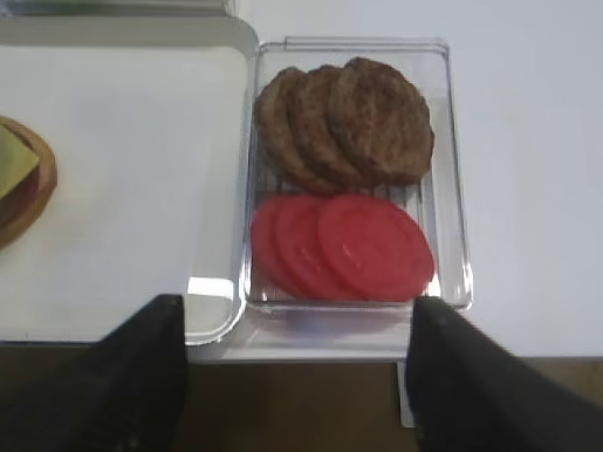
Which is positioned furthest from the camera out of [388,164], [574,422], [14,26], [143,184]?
[14,26]

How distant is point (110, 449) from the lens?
0.258 ft

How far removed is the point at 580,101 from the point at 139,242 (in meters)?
0.341

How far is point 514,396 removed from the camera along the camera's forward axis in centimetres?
7.7

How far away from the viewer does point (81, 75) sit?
44.4 cm

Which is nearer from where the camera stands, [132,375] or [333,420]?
[132,375]

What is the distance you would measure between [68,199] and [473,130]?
0.974 ft

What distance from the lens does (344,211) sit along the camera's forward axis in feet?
1.203

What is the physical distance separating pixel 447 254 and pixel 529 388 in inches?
12.12

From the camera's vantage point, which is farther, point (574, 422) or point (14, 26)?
point (14, 26)

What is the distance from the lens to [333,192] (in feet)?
1.230

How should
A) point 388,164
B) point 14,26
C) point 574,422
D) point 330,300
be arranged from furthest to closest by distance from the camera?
point 14,26 → point 388,164 → point 330,300 → point 574,422

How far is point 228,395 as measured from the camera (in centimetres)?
110.9

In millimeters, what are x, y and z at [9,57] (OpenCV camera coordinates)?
(-229, -132, 451)

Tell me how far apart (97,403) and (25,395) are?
0.011 m

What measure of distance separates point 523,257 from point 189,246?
22.7 centimetres

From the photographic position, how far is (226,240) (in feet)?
1.282

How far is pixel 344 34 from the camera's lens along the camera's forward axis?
1.508 feet

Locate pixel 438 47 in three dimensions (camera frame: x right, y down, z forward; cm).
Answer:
(9.4, -12.3, 39.3)

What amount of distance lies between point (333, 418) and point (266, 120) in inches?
33.62

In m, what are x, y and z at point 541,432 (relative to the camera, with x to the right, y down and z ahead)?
(0.028, 0.024, 0.067)

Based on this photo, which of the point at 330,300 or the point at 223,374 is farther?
the point at 223,374

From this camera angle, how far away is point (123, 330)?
9.9 cm
